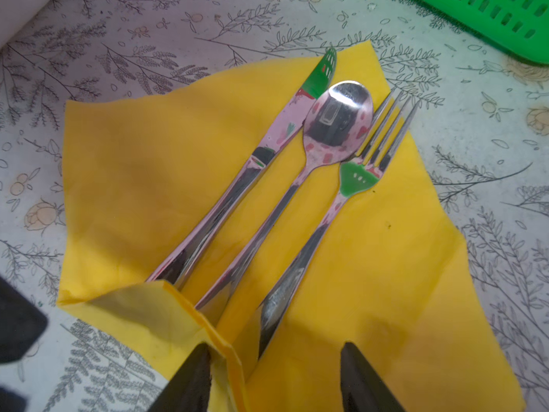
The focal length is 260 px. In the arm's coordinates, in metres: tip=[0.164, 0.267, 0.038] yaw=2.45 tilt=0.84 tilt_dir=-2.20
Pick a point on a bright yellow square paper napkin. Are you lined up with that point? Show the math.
Bright yellow square paper napkin: at (134, 177)
Spot straight below the gripper: (276, 351)
Gap right in the picture ≈ -0.082 m
Gap up in the picture ≈ 0.084 m
Picture right, in the arm's axes = (cos(yaw), sin(yaw)) = (cos(2.45), sin(2.45)) = (-0.770, 0.638)
Picture up, in the arm's axes = (-sin(yaw), cos(yaw)) = (-0.638, -0.770)
Move = gap right × picture right + gap up × picture up = -0.082 × (-0.770, 0.638) + 0.084 × (-0.638, -0.770) = (0.010, -0.117) m
New position = tip + move = (0.164, 0.267) + (0.010, -0.117) = (0.174, 0.150) m
Distance to move = √(0.010² + (-0.117)²) = 0.117 m
Lined up (within 0.02 m)? 0.117 ≥ 0.02, so no
